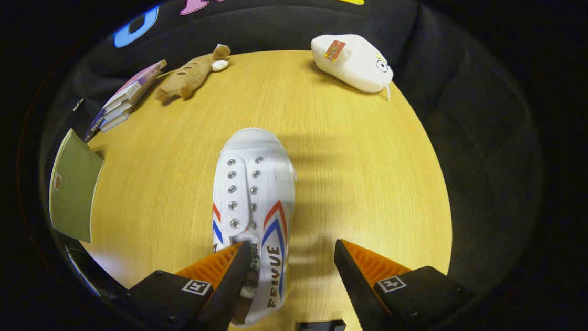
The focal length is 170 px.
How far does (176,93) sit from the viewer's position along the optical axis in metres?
0.298

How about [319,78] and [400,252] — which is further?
[319,78]

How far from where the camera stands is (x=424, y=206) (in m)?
0.189

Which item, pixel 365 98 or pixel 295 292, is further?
pixel 365 98

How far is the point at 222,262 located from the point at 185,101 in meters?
0.404

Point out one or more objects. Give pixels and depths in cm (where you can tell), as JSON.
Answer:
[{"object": "green flat panel", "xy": [73, 191]}, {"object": "wooden table", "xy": [352, 180], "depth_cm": 21.3}, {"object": "brown plush animal", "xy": [190, 75], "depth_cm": 30.0}, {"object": "white canvas shoe", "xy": [253, 202], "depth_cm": 14.9}, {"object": "white plush toy", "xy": [352, 62], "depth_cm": 24.2}]

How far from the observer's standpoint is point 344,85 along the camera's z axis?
334mm

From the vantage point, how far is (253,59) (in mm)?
428

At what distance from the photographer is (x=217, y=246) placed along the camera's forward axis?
0.124 metres

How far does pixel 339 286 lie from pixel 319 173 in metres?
0.164

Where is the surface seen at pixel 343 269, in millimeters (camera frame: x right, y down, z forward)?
(38, 90, 104)

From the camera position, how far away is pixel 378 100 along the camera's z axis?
309 millimetres

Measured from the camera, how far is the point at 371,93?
324 mm

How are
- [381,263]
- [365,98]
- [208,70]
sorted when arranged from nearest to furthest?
[381,263] → [365,98] → [208,70]

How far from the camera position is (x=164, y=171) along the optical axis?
0.736 feet

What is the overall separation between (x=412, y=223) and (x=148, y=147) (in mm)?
475

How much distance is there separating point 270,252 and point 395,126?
301mm

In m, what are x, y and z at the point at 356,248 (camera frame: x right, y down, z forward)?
(0.051, 0.076, 0.117)
